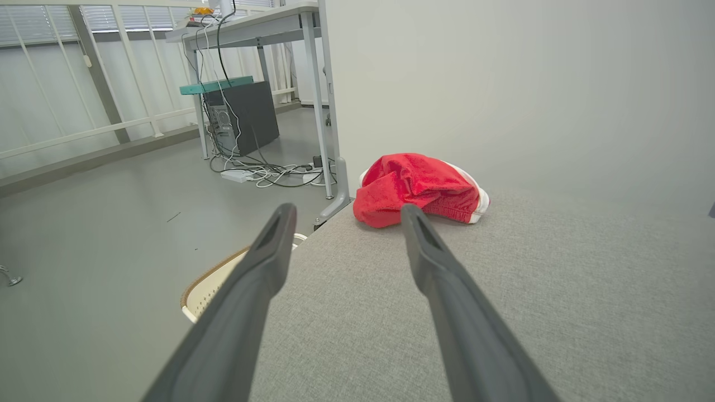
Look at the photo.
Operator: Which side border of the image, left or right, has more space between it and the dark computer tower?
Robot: right
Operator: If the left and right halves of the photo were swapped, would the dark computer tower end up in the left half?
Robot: no
